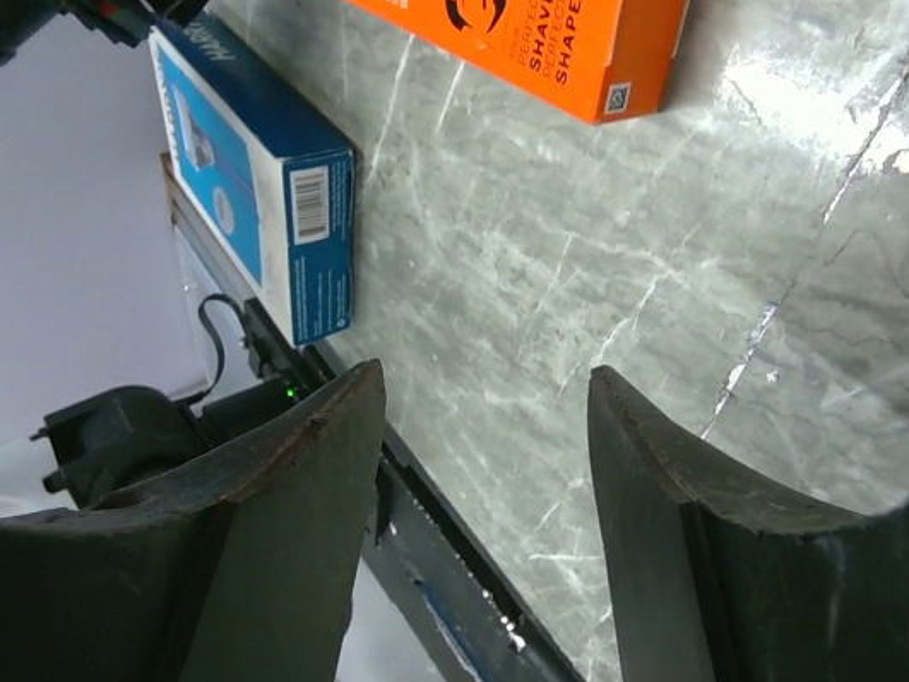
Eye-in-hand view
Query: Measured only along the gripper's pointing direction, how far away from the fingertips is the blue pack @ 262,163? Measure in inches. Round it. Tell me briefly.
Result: Something like 6 inches.
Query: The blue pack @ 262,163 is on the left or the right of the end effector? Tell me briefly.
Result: Going by the photo, left.
